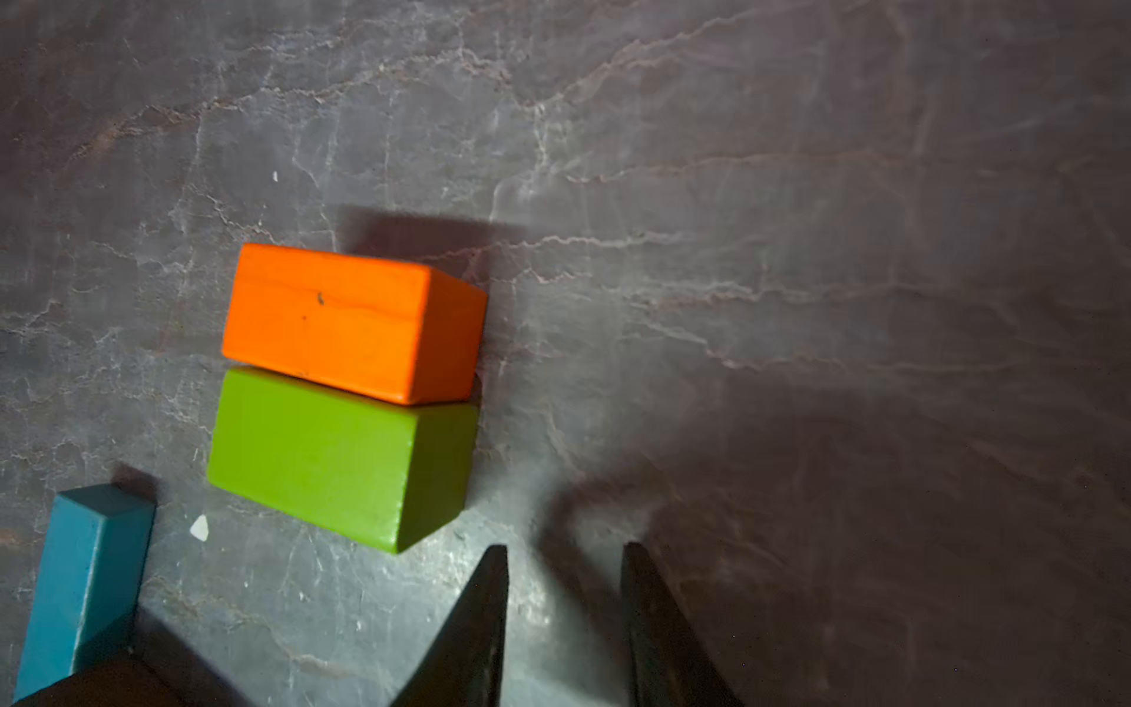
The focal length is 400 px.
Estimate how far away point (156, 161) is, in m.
0.17
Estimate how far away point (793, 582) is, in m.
0.09
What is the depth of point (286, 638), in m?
0.13
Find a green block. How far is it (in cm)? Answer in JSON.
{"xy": [363, 465], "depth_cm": 9.1}
